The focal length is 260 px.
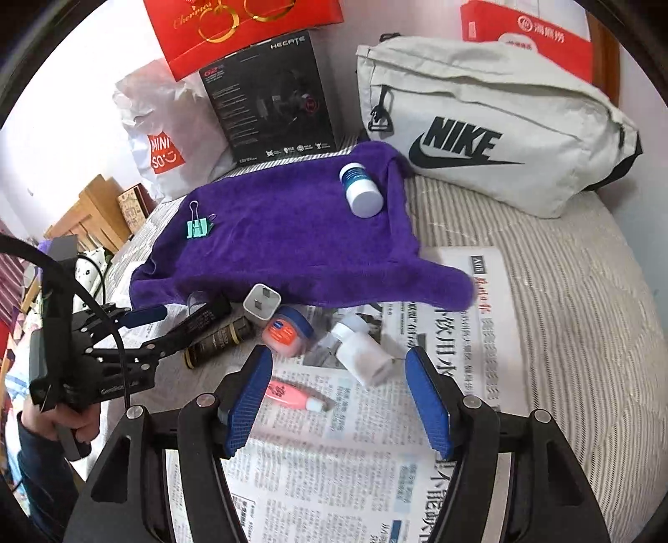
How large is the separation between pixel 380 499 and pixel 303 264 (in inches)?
8.55

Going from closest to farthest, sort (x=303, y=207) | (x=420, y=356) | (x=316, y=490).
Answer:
(x=420, y=356), (x=316, y=490), (x=303, y=207)

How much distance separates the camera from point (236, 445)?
0.07 metres

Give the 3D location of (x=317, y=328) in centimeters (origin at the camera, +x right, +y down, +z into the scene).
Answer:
(-1.9, 3.8, 21.4)

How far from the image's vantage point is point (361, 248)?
0.25 meters

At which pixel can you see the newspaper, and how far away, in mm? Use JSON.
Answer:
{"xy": [334, 480], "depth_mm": 135}

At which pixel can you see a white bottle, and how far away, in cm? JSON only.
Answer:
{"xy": [363, 355], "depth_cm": 16.5}

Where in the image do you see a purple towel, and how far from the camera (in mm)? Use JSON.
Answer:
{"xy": [292, 238], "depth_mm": 282}

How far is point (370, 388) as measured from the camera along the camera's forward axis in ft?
0.57

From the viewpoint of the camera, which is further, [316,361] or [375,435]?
[316,361]

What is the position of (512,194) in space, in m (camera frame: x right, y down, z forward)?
(0.205, -0.106, 0.241)

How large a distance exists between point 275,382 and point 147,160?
0.51 metres

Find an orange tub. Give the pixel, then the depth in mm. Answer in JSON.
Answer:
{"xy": [286, 334], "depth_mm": 194}

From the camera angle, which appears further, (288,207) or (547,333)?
(288,207)

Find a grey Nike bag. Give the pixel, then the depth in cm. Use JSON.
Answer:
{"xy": [493, 125], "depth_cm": 20.1}

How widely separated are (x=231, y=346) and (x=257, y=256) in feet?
0.35

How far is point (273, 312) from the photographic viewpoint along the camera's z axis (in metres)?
0.20

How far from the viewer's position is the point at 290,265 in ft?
0.85

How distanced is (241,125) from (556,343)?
547 mm

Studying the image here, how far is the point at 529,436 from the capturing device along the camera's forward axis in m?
0.05

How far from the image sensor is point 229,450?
60 mm

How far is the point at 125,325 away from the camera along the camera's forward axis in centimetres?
19.7

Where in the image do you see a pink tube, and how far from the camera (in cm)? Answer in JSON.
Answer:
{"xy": [292, 395], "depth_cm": 17.1}
